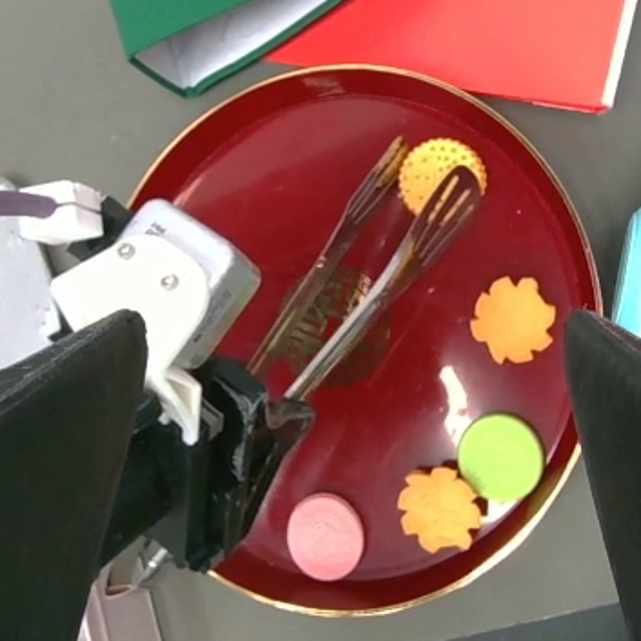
Seen in the photo, is the orange cookie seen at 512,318 positioned left or right of the glossy red plate seen at 267,167?

right

Considering only width, is the orange cookie narrow enough to pass between fingers opened to 5 centimetres?

yep

Does the glossy red plate seen at 267,167 need to move down or up in the image so that it reaches the orange cookie?

down

